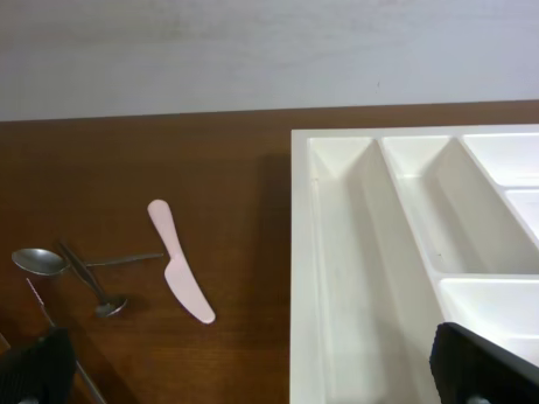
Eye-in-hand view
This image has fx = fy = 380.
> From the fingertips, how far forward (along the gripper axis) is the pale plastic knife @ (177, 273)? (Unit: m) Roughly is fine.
~0.20 m
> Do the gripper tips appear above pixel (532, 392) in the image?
Yes
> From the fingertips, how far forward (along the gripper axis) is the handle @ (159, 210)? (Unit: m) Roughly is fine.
~0.29 m
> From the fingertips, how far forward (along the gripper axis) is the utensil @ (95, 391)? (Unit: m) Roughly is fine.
~0.10 m
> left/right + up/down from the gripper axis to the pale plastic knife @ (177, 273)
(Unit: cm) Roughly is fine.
7 cm to the left / 12 cm down
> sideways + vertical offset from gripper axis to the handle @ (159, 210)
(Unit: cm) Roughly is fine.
10 cm to the left / 10 cm down
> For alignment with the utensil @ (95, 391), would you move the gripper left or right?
Left
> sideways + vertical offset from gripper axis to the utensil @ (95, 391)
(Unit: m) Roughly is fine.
0.10 m to the left / 0.14 m down
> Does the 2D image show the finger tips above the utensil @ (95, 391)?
Yes
